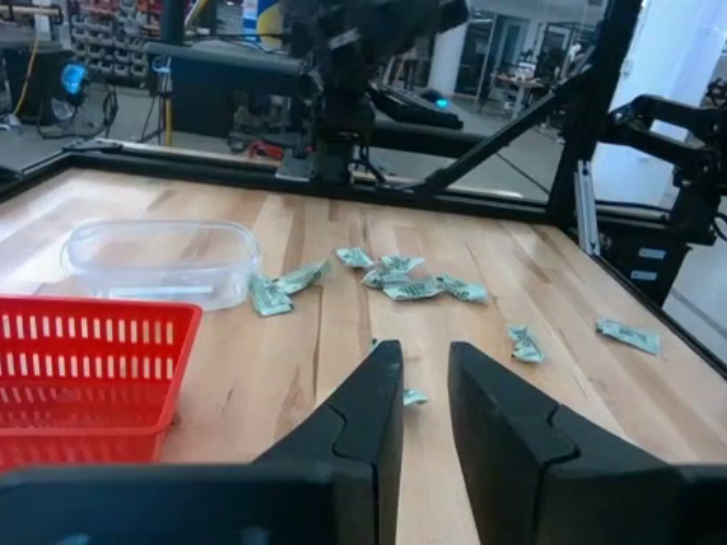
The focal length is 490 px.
front-most of the spot at pixel (546, 44), the spot at pixel (217, 289)	spot at pixel (217, 289)
sensor-to-spot at pixel (692, 412) distance (mm)	360
deeper of the spot at pixel (340, 420) and the spot at pixel (252, 208)	spot at pixel (252, 208)
camera depth of the spot at pixel (70, 38) (mm)	2911
the spot at pixel (586, 436) z distance from camera (mm)	63
measured distance the spot at pixel (586, 436) to the spot at pixel (340, 420) (mm)	34
